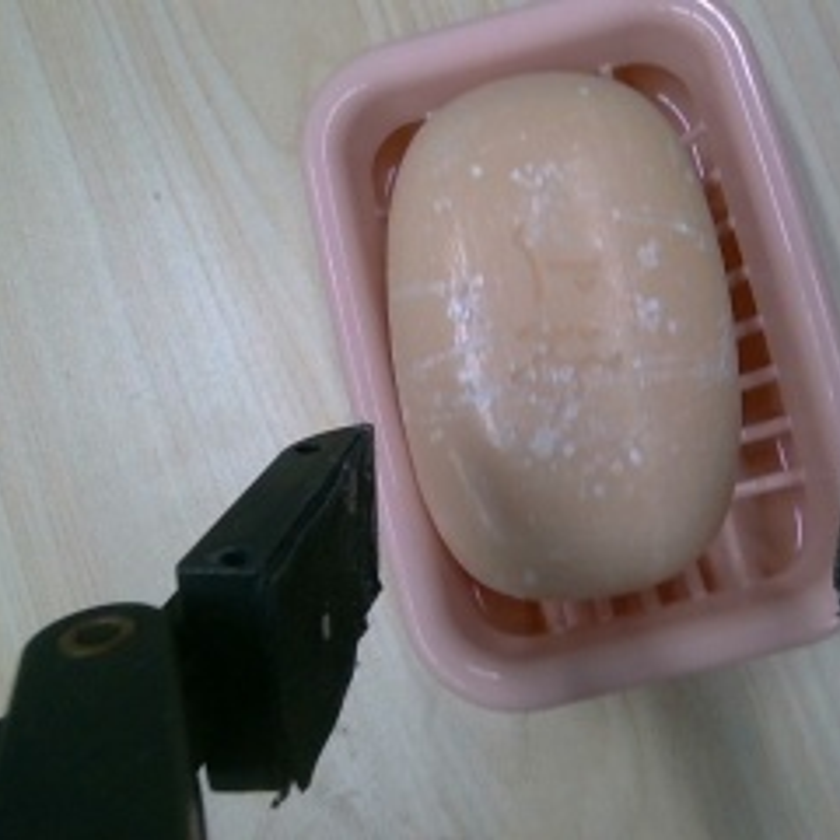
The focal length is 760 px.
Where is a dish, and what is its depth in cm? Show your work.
Pixel: (792, 540)
Edges: (353, 401), (822, 289)
Apparent size = sqrt((822 - 353)^2 + (401 - 289)^2) = 482 px
Actual size ≈ 8.5 cm
Depth = focal length * actual size / apparent size = 760 * 8.5 / 482 = 13.4 cm
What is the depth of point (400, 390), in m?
0.131
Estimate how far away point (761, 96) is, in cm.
13.6
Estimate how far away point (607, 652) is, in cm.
13.1
